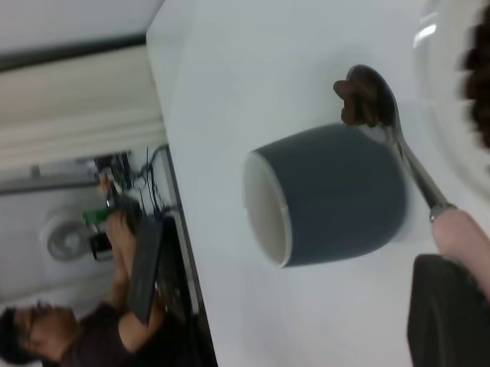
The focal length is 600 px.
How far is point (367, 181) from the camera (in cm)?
36.8
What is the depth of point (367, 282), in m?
0.460
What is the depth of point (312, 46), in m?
0.462
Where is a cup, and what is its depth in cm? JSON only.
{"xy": [325, 188], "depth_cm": 35.9}
